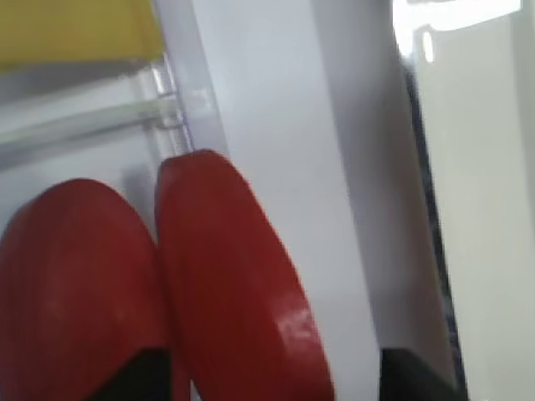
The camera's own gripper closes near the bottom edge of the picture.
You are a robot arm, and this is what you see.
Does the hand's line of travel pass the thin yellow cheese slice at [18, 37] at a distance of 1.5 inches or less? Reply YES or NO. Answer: NO
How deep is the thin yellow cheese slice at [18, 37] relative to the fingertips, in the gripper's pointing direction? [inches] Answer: Approximately 1.2 inches.
